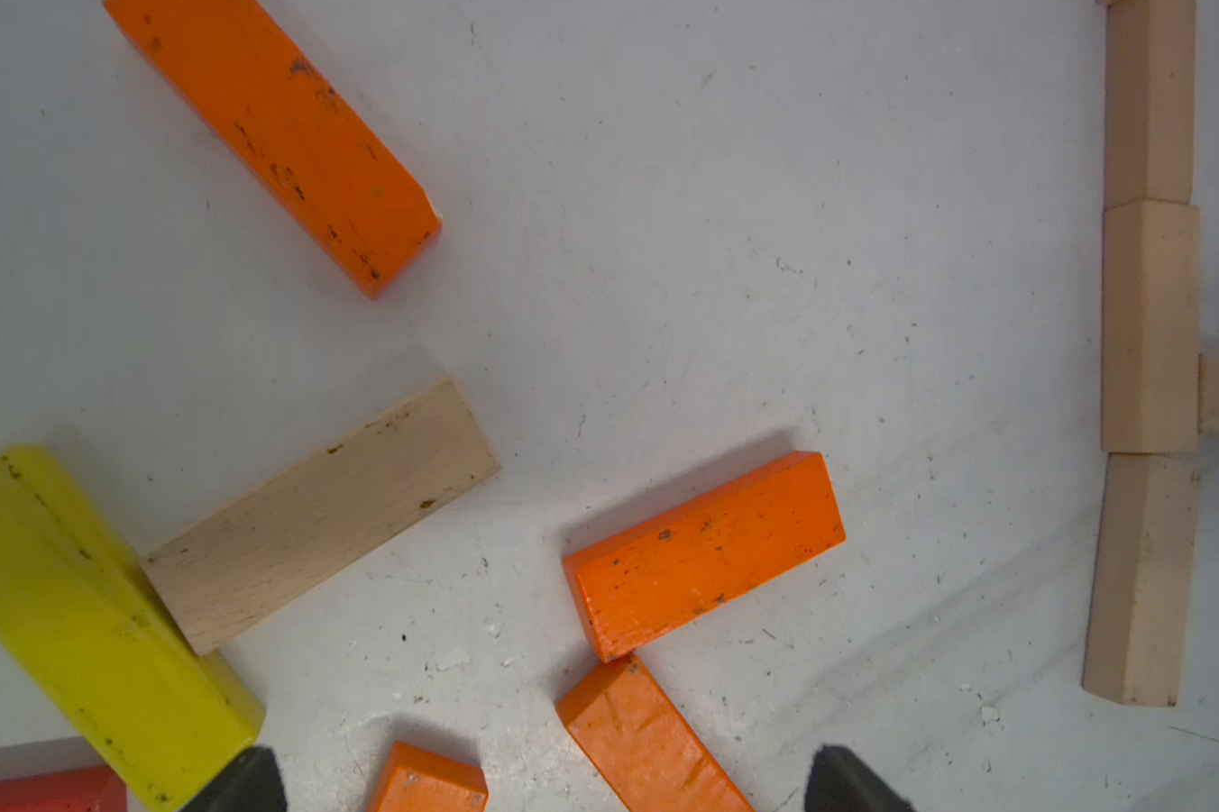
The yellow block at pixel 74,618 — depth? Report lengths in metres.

I'd say 0.144 metres.

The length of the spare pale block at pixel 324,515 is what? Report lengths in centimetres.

Approximately 8.8 centimetres.

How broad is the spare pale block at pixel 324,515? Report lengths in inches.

Around 1.1 inches, I'd say.

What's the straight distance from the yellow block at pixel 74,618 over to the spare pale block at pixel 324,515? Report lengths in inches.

It comes to 2.4 inches.

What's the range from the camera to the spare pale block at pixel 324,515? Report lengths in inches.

It's 6.2 inches away.

